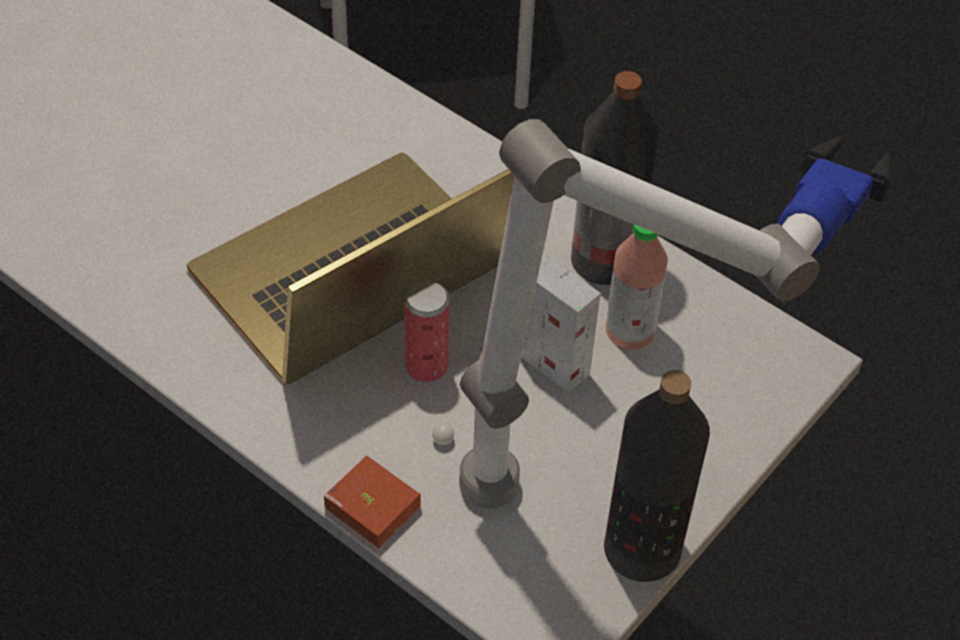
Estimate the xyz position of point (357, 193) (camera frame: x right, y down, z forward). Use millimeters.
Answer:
(-162, -167, 2122)

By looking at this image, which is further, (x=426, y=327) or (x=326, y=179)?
(x=326, y=179)

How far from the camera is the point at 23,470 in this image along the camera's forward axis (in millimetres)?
2824

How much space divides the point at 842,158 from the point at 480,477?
1808mm

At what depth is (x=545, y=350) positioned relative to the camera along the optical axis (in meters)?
1.92

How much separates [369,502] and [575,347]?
301mm

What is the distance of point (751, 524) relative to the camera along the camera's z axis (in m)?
2.79

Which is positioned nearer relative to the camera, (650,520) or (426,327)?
(650,520)

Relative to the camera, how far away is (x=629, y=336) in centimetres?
196.5

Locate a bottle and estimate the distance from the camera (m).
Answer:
(656,481), 1.624 m

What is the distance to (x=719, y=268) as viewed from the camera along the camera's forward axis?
3.17m

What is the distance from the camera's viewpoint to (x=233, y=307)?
199.4 centimetres

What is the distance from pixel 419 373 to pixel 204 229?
376mm

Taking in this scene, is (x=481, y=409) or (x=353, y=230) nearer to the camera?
(x=481, y=409)

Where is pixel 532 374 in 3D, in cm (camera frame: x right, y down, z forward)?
(6.4, 6.6, 195.6)

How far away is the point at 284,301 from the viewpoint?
200.1 centimetres

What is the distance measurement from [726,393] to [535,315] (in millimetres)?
258

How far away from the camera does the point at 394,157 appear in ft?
7.11
